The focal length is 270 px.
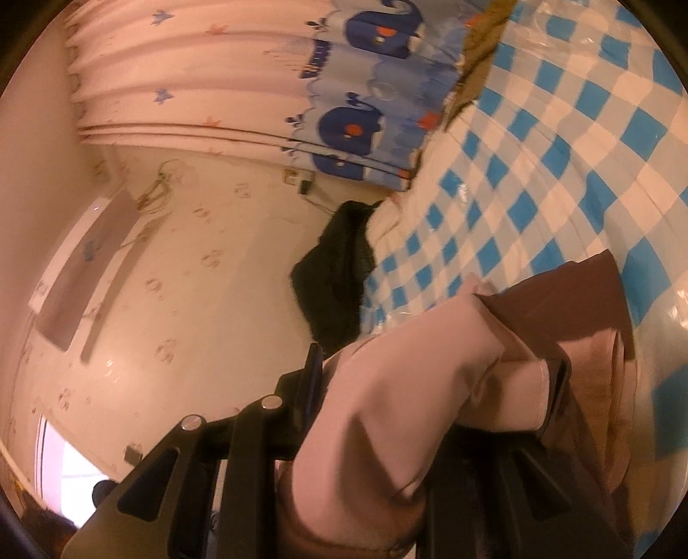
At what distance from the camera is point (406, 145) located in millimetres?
838

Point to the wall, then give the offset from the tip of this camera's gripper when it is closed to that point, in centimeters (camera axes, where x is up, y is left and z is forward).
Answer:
[265,287], offset (3.8, 37.5, 107.4)

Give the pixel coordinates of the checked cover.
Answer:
(559, 128)

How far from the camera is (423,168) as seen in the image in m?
0.683

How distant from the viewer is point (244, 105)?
0.772 meters

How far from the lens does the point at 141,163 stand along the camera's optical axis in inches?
47.02

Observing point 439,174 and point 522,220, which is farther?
point 439,174

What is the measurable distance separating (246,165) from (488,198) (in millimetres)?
1180

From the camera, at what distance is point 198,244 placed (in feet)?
4.057

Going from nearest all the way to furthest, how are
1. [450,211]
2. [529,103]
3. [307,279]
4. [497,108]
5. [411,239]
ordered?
[529,103], [497,108], [450,211], [411,239], [307,279]

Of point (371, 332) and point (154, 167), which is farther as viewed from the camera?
point (154, 167)

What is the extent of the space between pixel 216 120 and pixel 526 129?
105.3cm

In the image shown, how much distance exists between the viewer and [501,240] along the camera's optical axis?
37.8 centimetres

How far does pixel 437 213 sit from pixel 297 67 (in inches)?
26.85

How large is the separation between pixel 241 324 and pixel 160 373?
0.451m

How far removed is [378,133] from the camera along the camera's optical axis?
0.823 meters

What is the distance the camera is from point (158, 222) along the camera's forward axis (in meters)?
1.243

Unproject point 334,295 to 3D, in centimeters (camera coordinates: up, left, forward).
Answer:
(-3.0, 3.9, 100.8)

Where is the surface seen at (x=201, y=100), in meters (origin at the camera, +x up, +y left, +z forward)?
(0.757, 0.583, 0.745)

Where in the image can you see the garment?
(387, 408)
